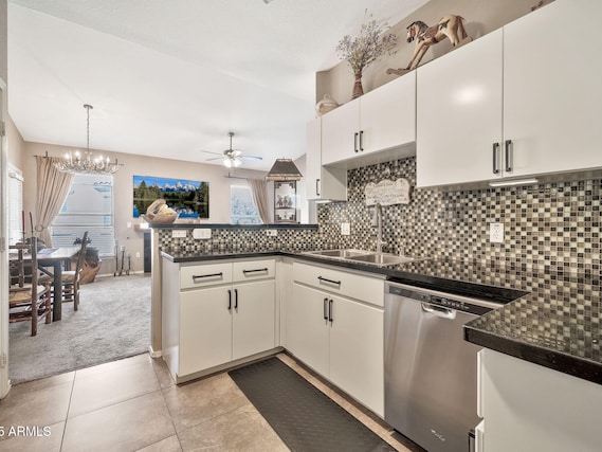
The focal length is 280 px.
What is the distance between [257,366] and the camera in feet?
7.56

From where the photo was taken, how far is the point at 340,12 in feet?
6.92

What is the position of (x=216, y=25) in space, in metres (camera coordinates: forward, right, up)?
(2.27, -0.67, 1.59)

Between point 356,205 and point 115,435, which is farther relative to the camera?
point 356,205

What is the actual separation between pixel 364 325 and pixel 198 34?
2.61 metres

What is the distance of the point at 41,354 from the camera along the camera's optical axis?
8.48ft

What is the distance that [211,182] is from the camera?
296 inches

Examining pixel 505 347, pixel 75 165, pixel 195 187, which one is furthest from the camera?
pixel 195 187

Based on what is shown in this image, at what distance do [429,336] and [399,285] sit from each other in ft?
0.89

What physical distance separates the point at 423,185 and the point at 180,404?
2.07 m

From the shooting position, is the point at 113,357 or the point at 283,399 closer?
the point at 283,399

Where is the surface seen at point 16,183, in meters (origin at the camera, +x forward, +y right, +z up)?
(5.16, -4.95, 0.74)

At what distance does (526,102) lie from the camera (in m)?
1.23

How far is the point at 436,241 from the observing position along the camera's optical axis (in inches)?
75.7

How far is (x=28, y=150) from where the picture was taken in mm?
5578

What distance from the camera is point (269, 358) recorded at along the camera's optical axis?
2.43 metres

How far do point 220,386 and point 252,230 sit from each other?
127 centimetres

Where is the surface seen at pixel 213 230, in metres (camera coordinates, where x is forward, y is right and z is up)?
(2.52, -0.76, -0.04)

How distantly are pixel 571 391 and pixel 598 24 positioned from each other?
1.36 metres

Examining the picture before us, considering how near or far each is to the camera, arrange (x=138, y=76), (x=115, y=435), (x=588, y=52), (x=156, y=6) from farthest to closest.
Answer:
(x=138, y=76) → (x=156, y=6) → (x=115, y=435) → (x=588, y=52)

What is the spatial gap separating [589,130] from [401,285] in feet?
3.27

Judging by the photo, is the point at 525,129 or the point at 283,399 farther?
the point at 283,399

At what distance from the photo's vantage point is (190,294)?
6.70 ft
